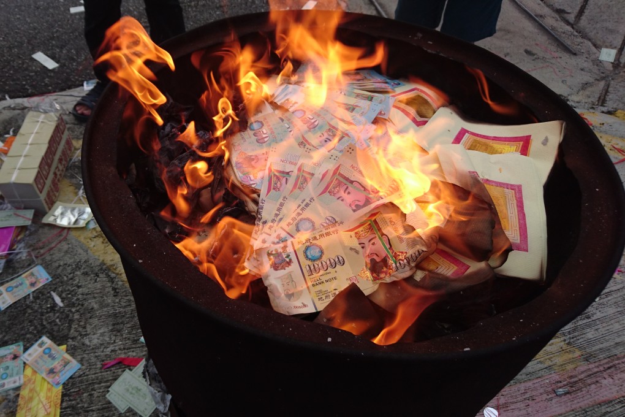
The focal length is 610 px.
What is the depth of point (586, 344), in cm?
137.8
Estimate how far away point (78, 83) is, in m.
2.01
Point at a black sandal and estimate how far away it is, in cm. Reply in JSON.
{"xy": [89, 101], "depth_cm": 181.3}
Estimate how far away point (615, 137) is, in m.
1.82
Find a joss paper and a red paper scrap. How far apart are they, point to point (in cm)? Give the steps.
Joss paper: at (51, 361), depth ≈ 130.9 cm
Red paper scrap: at (122, 360), depth ≈ 132.7 cm
Gap in the image plane ≈ 15.0 cm
Depth gap = 132.7 − 130.9 = 1.8 cm
Distance = √(gap in the image plane² + depth gap²) = √(15.0² + 1.8²) = 15.1 cm
